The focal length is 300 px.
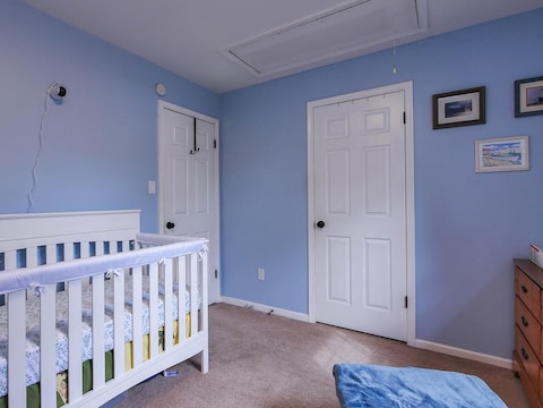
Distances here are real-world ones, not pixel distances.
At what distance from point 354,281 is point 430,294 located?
547mm

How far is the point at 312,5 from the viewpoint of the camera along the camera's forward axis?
6.27ft

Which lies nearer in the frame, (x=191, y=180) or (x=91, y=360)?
(x=91, y=360)

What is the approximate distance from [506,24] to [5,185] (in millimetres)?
3329

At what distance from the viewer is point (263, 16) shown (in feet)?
6.53

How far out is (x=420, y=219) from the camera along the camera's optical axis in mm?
2419

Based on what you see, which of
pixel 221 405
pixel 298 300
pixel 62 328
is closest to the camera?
pixel 62 328

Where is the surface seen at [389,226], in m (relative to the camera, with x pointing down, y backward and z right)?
(0.18, -2.52, 0.92)

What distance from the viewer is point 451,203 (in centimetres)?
233

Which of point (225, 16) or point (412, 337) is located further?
point (412, 337)

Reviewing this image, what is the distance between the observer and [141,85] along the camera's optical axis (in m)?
2.42

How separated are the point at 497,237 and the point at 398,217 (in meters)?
0.60

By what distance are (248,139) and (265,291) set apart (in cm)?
158

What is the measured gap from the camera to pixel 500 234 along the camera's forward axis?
2.21 metres

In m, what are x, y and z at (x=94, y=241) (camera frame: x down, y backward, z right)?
(0.27, -1.97, -1.25)

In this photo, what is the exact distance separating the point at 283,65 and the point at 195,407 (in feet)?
8.62

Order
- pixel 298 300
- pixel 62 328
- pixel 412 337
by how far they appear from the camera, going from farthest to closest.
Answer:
pixel 298 300, pixel 412 337, pixel 62 328

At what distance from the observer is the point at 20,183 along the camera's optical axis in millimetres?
1654

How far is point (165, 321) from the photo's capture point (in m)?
1.61

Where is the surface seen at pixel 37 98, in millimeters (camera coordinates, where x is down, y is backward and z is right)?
(-673, -1736, -1486)

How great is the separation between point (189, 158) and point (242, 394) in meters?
2.07

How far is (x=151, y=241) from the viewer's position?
2128mm

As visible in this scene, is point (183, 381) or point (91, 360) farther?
point (183, 381)
